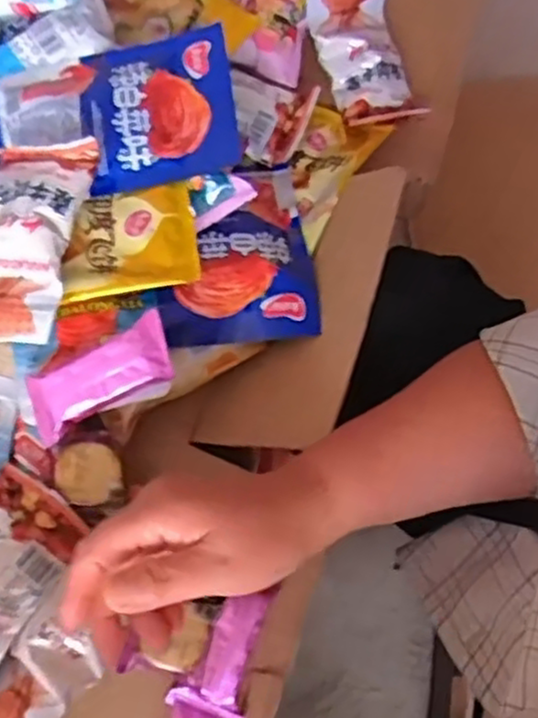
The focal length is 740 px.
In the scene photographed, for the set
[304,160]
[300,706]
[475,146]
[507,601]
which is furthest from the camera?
[475,146]

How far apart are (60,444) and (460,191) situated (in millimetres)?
1037

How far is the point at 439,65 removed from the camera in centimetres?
112.7

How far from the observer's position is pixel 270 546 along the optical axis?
14.35 inches

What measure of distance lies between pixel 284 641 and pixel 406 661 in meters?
0.51

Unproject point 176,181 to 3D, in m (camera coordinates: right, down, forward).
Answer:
(-0.061, -0.117, 0.491)

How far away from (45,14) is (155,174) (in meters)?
0.17

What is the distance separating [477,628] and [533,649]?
109mm

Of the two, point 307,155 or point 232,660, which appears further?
point 307,155

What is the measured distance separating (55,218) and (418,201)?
297 millimetres

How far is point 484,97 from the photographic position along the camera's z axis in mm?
1192

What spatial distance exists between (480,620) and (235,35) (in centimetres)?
48.0

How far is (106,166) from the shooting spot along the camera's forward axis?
0.50 meters

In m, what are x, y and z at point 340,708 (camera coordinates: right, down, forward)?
(0.087, 0.424, 0.882)

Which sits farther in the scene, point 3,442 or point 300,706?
point 300,706

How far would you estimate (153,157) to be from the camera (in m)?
0.50

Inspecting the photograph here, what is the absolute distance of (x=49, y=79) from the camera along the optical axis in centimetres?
53.2

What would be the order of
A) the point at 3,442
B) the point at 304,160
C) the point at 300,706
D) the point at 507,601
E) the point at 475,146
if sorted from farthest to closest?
the point at 475,146 → the point at 300,706 → the point at 304,160 → the point at 3,442 → the point at 507,601

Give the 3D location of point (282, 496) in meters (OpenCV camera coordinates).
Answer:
(0.007, 0.072, 0.384)

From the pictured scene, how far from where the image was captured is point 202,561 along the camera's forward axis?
353 mm

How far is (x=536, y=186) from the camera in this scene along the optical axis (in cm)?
129.6

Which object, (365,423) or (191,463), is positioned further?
(191,463)

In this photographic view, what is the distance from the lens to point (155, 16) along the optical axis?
1.975ft
